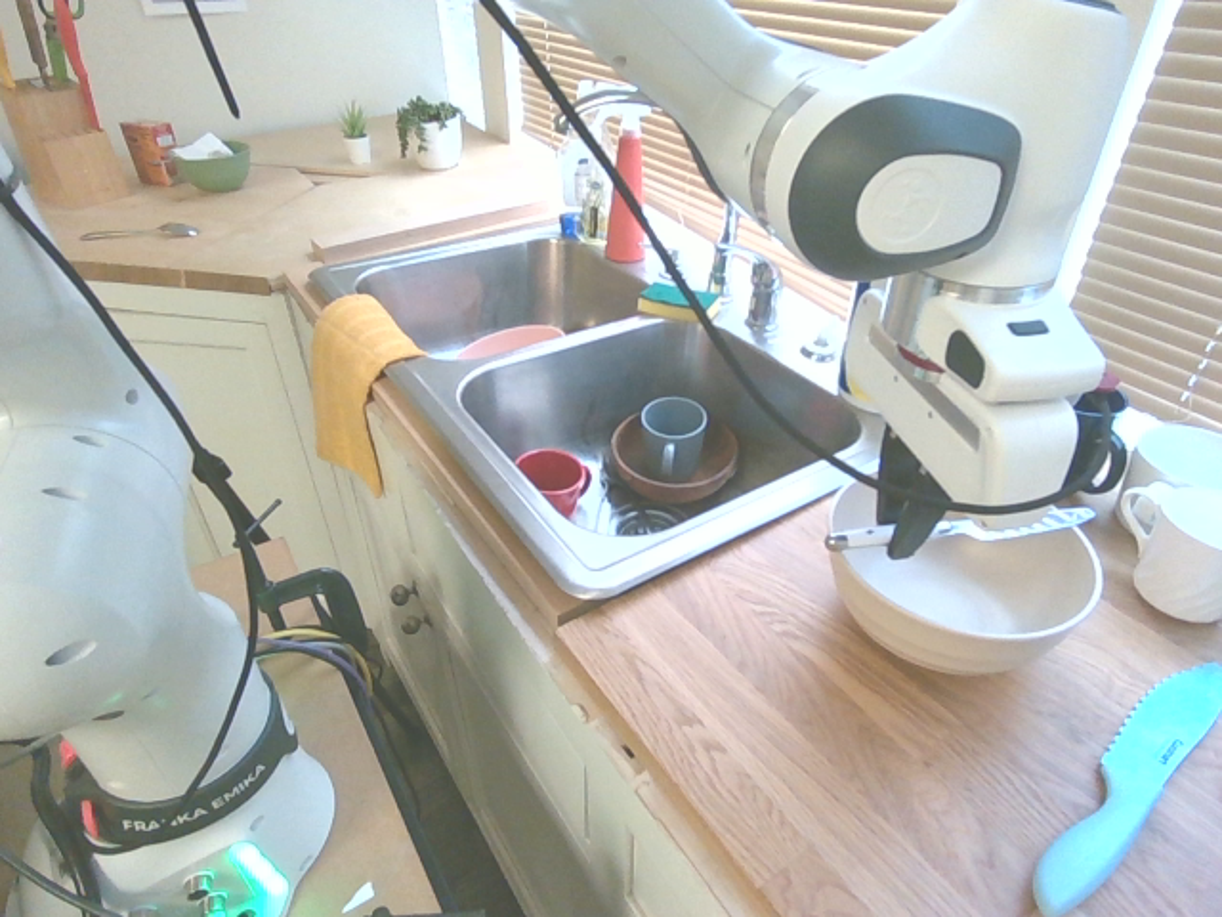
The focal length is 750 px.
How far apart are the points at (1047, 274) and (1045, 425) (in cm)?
7.9
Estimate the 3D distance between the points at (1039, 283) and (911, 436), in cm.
12.2
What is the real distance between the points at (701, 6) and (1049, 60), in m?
0.166
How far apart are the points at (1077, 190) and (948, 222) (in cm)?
8.1
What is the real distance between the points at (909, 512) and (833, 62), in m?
0.285
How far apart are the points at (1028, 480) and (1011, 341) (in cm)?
7.4
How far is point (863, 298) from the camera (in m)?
0.525
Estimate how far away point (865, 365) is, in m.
0.533
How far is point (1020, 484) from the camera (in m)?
0.395
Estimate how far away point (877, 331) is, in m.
0.517
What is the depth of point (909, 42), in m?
0.345
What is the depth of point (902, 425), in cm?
49.2
